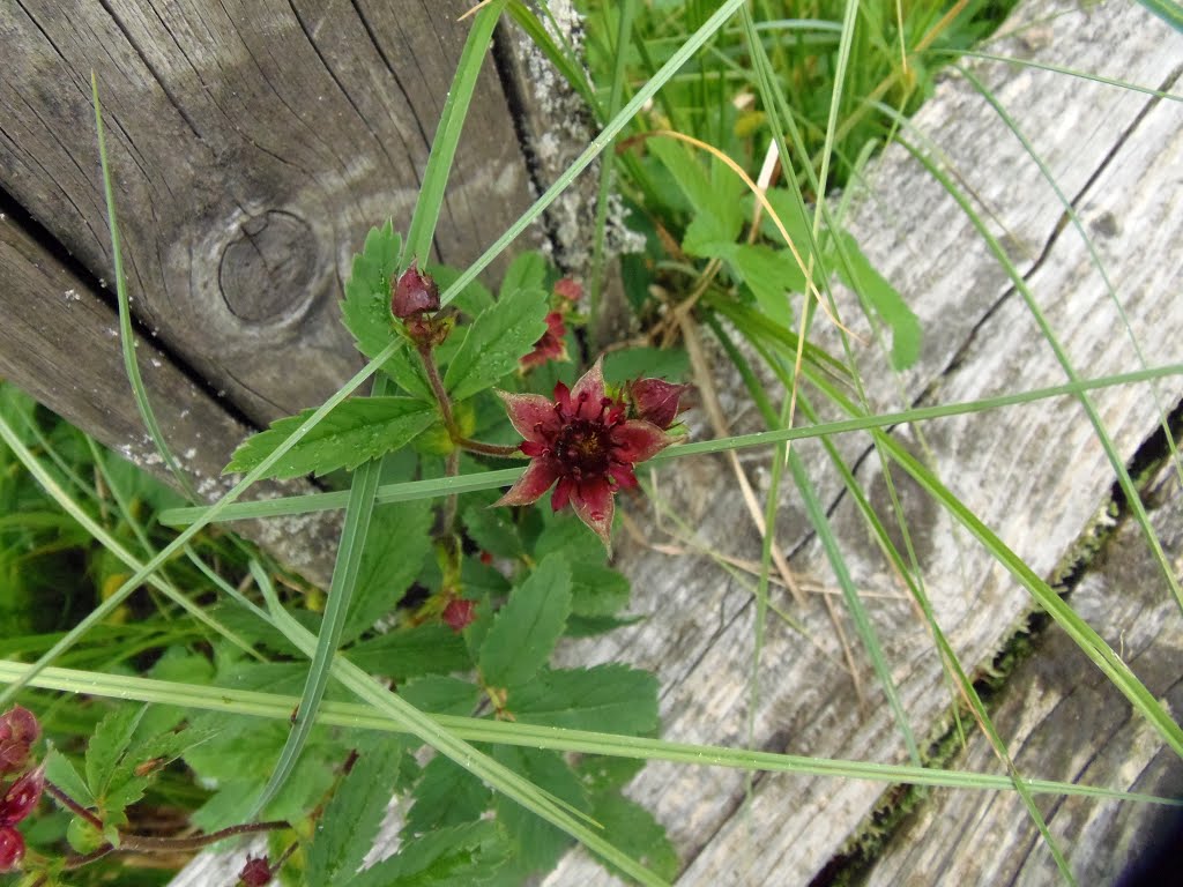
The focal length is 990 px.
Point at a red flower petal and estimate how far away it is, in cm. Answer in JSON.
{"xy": [595, 507], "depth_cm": 16.4}
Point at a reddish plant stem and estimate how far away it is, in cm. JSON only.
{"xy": [171, 841], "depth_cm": 18.3}
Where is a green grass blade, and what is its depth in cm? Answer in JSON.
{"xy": [126, 312], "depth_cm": 15.9}
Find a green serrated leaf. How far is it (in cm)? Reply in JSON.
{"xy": [337, 435], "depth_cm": 17.3}
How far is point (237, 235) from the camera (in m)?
0.172
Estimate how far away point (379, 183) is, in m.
0.187
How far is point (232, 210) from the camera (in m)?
0.169
